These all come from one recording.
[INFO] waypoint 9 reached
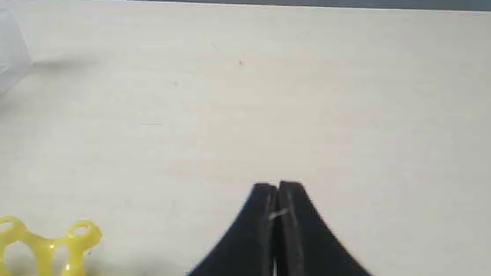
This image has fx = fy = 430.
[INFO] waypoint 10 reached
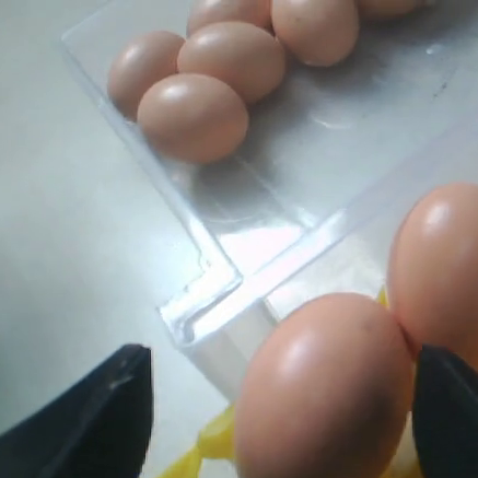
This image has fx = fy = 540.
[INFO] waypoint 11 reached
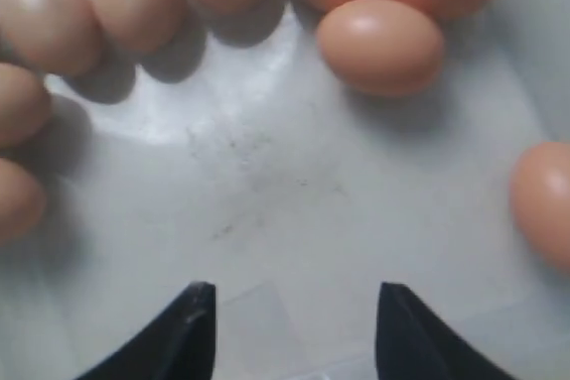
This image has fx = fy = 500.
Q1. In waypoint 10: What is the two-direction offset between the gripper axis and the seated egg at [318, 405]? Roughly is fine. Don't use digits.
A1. right seven millimetres, down four millimetres

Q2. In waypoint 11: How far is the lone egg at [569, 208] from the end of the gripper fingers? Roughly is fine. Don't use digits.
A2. one hundred twenty-eight millimetres

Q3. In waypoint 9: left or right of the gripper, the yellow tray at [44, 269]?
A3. left

